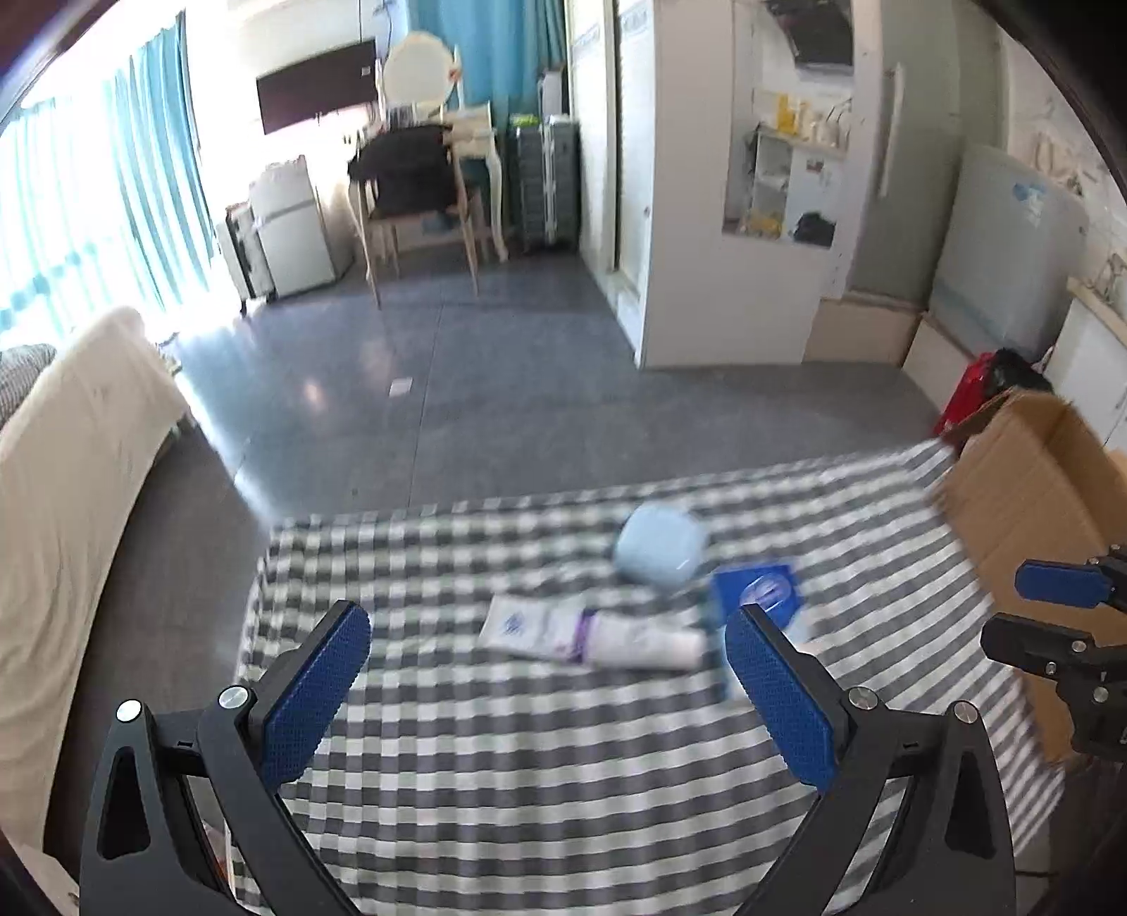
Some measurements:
The width across the pale blue rounded case works out to 5 centimetres.
In this photo, of the grey-and-white checked cloth and the blue tissue pack, the more distant one is the blue tissue pack.
A straight line from the white tube located at (599, 635) to the blue tissue pack located at (761, 589) would be 9 centimetres long.
The Euclidean distance from the grey-and-white checked cloth located at (536, 776) to the pale blue rounded case located at (659, 543) measures 14 centimetres.
